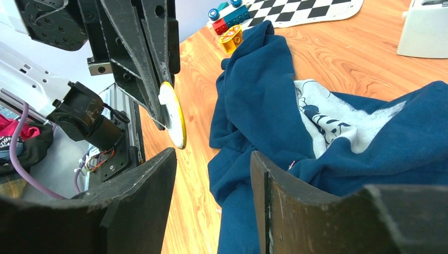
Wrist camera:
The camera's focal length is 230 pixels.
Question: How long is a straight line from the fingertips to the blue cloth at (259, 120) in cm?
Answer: 18.6 cm

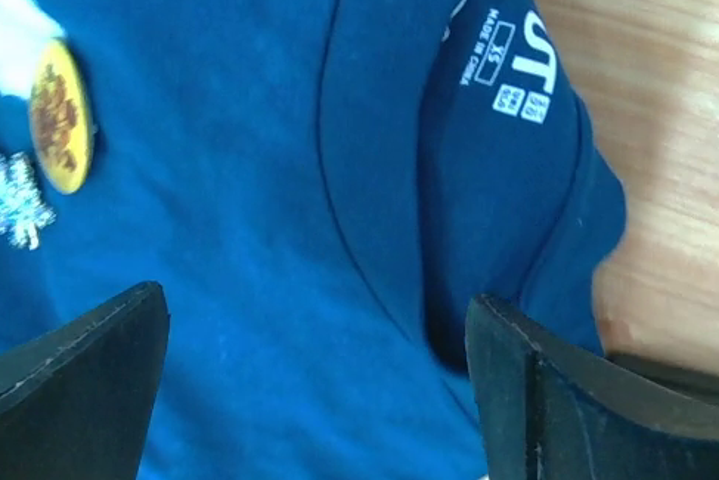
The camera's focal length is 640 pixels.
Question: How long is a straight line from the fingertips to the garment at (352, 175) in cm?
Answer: 3.1 cm

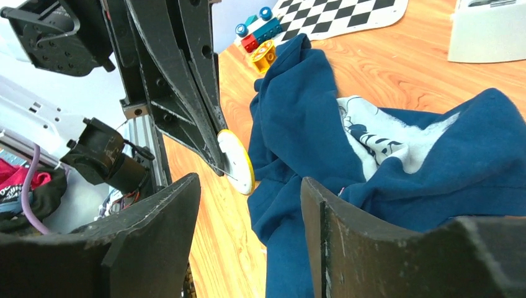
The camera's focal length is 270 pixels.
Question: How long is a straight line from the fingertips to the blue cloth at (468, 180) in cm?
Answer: 15.1 cm

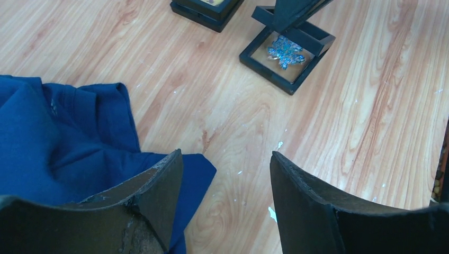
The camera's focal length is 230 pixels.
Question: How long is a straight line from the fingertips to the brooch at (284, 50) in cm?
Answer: 15.5 cm

